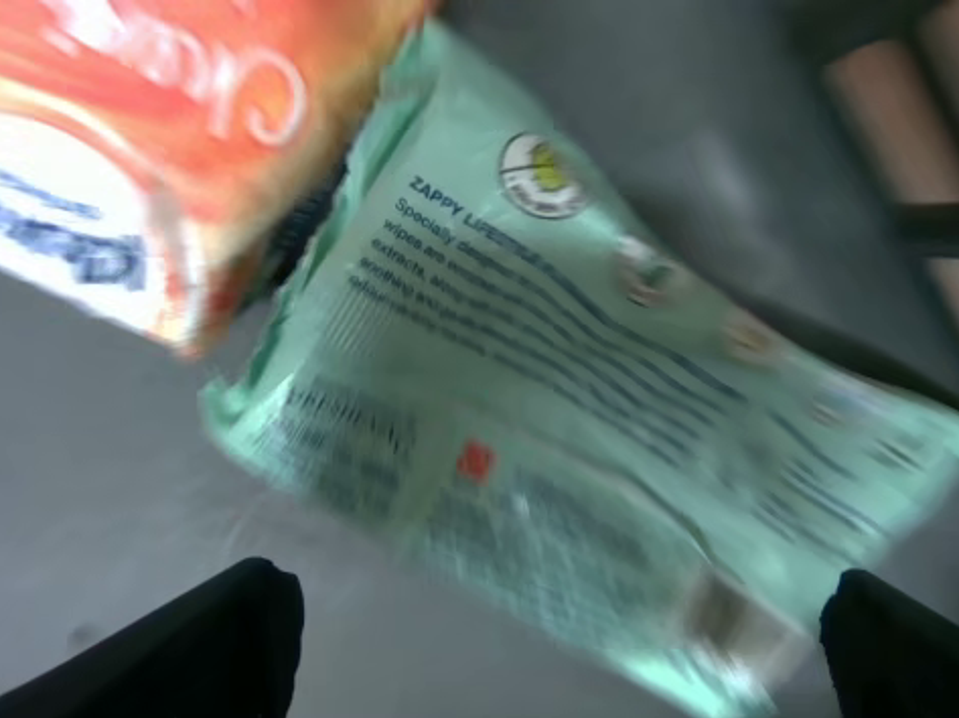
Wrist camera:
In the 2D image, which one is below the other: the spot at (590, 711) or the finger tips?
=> the spot at (590, 711)
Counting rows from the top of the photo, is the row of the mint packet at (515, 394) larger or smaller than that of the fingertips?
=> smaller
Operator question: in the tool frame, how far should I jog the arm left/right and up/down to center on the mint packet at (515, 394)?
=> 0.005 m to the left and 0.024 m up
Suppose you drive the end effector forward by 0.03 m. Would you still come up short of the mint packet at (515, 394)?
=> no
